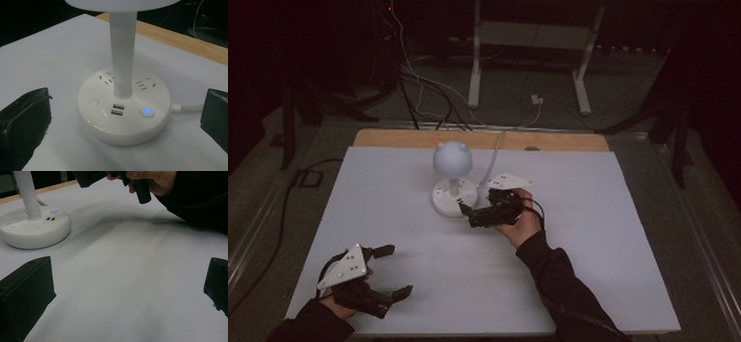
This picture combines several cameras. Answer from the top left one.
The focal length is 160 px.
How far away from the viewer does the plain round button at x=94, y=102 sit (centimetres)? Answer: about 18.4 centimetres
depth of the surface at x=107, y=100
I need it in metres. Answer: about 0.186 metres
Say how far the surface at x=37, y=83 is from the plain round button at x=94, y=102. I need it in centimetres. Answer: about 12.8 centimetres
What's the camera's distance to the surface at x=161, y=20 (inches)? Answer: about 54.4 inches
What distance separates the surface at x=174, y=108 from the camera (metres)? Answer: about 0.186 metres
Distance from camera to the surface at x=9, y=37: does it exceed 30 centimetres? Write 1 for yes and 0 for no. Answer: 1
